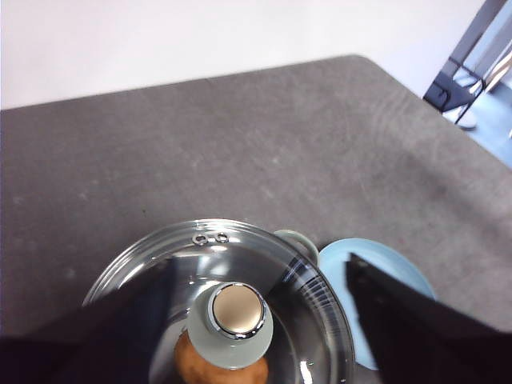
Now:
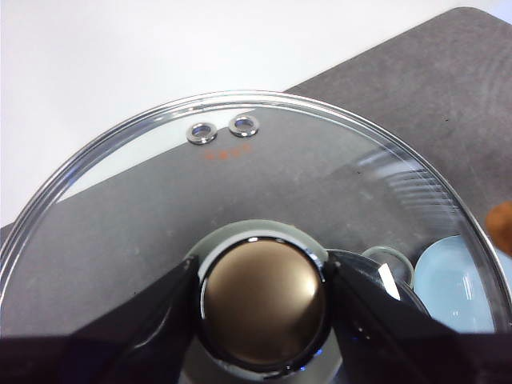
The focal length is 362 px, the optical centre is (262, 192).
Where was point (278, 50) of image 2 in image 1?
[193, 31]
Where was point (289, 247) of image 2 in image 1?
moved
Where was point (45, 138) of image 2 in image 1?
out of view
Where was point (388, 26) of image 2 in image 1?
[299, 50]
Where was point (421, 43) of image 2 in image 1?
[324, 74]
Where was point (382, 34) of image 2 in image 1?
[292, 56]
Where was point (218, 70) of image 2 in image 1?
[123, 28]
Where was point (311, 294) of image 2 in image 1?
moved
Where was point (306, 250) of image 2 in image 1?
moved
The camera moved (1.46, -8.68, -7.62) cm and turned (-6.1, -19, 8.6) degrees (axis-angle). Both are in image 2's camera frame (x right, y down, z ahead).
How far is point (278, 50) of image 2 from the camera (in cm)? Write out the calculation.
Match in image 1: (193, 31)
Lens distortion: small
Corrected for the turn = (193, 31) rotated by (6.1, 19, -8.6) degrees = (286, -10)
Disparity in y = -10 − 50 = -60 px
Pixels from centre = -10 − 192 = -202 px
Depth = (focal length × move down − pixels from centre × move ahead) / disparity = (362 × (-8.68) − (-202) × (-7.62)) / (-60) = (-3142.16 − 1539.24) / (-60) = -4681.4 / (-60) = 78.0 cm
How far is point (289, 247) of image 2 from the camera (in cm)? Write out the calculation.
Match in image 1: it moved, so can't triangulate
Depth ≈ 11.1 cm
